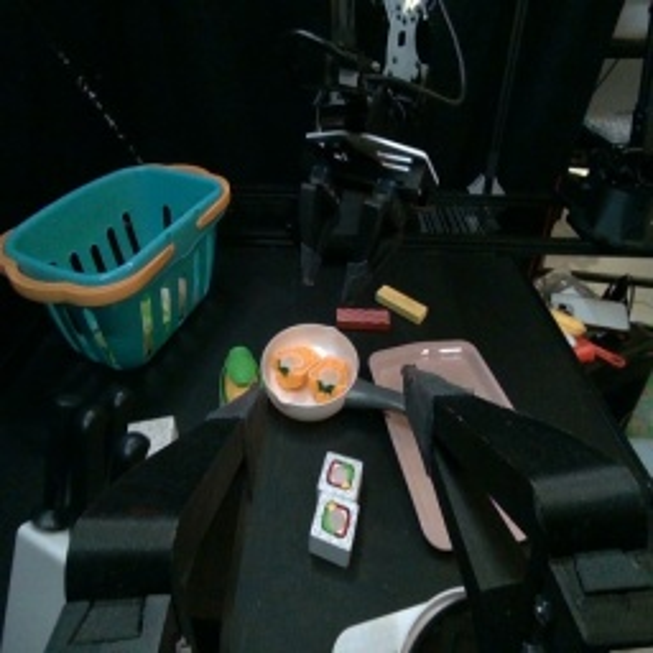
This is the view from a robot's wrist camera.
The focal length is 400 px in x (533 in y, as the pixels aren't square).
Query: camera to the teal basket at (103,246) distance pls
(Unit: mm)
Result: 589
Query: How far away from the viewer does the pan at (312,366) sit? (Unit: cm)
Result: 49.8
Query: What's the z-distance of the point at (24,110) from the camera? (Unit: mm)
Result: 581
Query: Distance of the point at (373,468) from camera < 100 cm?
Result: Yes.
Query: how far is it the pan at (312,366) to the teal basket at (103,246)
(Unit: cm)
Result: 35.1
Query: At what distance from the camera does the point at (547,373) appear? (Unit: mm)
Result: 531
